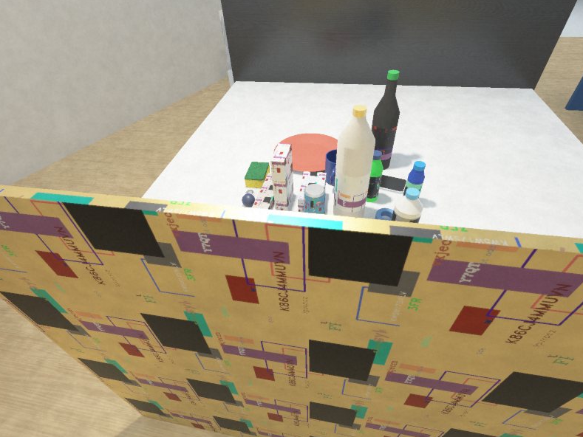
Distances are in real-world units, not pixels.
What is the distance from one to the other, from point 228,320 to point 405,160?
33.12 inches

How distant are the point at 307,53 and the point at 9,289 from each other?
1.461m

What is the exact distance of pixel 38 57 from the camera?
7.041 ft

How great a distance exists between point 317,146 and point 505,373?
0.888 meters

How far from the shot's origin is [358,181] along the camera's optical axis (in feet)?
2.573

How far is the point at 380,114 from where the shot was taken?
93.3cm

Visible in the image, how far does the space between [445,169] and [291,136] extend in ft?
1.811

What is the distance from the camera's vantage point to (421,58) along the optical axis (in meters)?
1.466

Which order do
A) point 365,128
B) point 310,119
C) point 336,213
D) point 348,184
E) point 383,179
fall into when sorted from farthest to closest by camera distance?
point 310,119 → point 383,179 → point 336,213 → point 348,184 → point 365,128

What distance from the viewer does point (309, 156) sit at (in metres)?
1.124

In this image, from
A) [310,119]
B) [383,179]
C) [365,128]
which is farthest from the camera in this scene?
[310,119]

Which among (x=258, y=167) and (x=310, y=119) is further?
(x=310, y=119)

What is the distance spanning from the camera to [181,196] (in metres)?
0.996

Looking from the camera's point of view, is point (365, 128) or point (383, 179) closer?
point (365, 128)

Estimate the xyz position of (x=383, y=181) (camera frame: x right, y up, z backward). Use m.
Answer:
(0.289, 0.118, -0.998)

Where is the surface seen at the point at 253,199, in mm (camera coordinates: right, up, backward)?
(-110, 56, -929)

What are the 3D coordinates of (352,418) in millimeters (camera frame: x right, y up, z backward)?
(140, -458, -732)

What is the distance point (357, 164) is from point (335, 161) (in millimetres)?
287

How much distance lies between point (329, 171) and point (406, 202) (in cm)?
29.4

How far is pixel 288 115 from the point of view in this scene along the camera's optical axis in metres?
1.375

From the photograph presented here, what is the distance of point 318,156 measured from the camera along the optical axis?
1125 mm

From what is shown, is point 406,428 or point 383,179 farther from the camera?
point 383,179

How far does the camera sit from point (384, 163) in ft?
3.401
